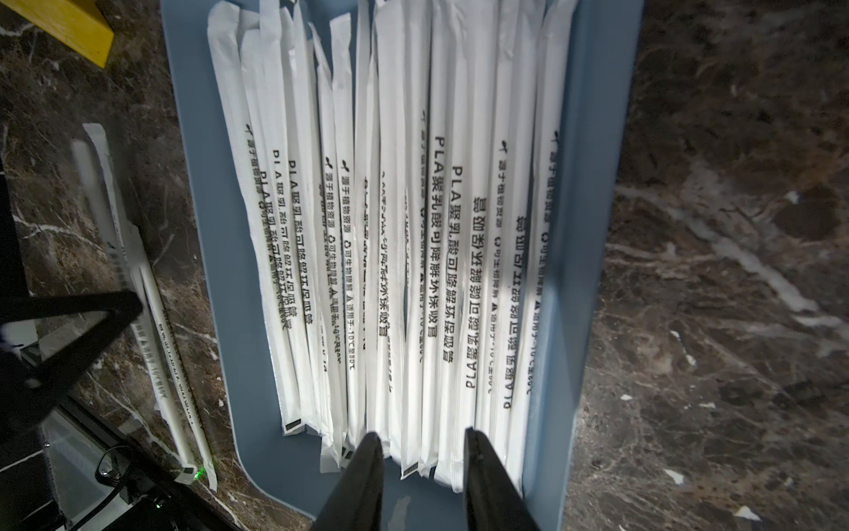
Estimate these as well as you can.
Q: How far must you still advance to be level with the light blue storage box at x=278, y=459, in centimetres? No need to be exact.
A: 6 centimetres
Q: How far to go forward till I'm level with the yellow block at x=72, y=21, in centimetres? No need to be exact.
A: 18 centimetres
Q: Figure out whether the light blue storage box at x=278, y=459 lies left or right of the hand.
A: Left
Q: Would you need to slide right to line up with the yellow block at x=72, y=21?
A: No
